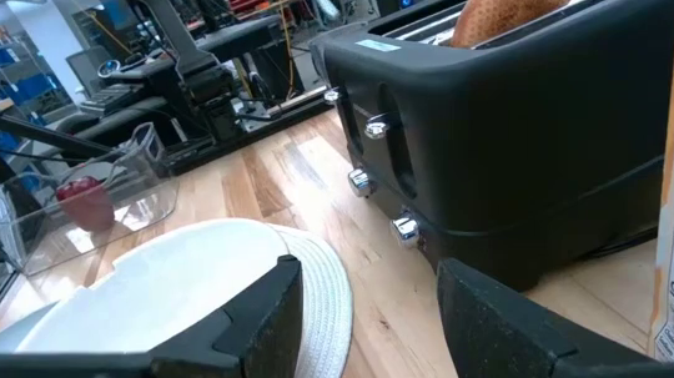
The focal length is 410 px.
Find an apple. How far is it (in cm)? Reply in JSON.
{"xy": [83, 197], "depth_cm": 57.2}
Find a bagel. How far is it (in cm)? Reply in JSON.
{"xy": [507, 3], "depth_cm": 28.2}
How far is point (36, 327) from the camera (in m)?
0.273
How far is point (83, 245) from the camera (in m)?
0.607
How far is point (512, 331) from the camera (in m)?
0.068
